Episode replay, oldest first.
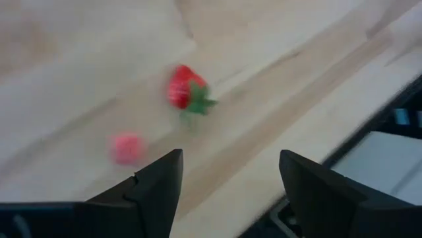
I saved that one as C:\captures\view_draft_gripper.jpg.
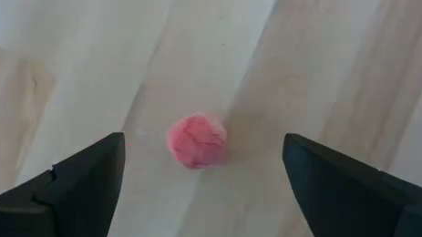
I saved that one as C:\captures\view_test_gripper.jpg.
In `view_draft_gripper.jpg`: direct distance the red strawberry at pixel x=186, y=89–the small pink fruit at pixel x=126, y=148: 0.074 m
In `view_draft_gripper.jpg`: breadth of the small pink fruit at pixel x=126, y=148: 0.026 m
